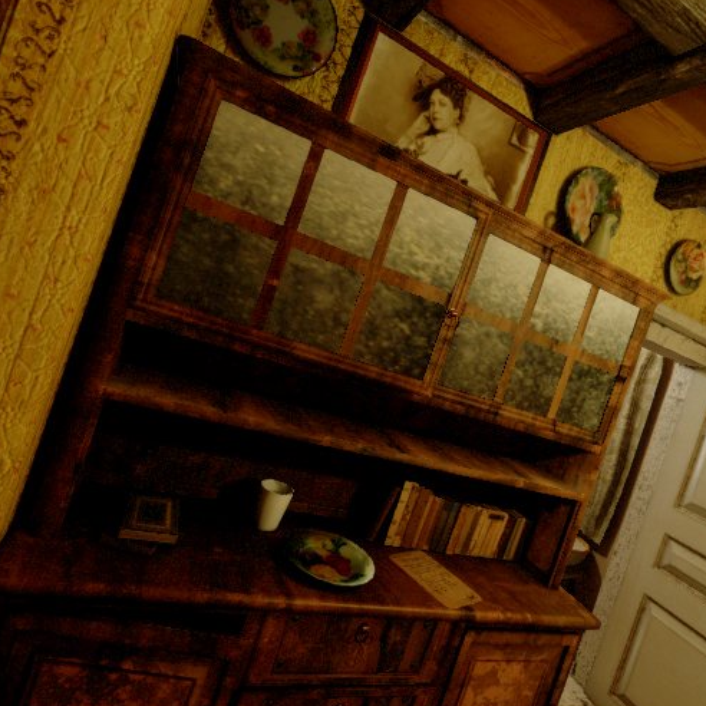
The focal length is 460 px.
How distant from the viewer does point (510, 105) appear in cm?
189

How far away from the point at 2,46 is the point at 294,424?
1071 millimetres

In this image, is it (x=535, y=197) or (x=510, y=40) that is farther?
(x=535, y=197)

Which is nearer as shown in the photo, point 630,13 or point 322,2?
point 630,13

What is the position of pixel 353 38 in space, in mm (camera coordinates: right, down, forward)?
(5, -1159, 1634)

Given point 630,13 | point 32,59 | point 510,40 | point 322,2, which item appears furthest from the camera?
point 510,40

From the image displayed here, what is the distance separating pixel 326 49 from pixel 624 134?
4.64 ft

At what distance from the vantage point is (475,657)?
155cm

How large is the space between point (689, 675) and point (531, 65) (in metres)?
3.04

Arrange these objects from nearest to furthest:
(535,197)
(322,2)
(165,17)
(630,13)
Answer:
(165,17)
(630,13)
(322,2)
(535,197)

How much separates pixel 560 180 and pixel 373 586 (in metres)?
1.86

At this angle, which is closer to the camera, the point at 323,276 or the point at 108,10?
the point at 108,10

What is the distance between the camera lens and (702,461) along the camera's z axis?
99.2 inches

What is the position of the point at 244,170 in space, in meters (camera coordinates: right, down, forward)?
(-0.27, -0.47, 1.16)

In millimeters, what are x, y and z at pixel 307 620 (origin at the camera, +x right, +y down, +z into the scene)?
(-121, 740, 1324)

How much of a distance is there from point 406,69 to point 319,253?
38.9 inches

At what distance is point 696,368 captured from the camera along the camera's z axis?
2.66m

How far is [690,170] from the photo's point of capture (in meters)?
2.09

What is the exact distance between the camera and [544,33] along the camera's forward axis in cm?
159

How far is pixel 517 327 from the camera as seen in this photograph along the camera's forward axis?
1.54 metres

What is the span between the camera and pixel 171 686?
45.0 inches

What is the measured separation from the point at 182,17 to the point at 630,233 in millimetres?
2165

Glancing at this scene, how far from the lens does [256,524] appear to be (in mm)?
1557
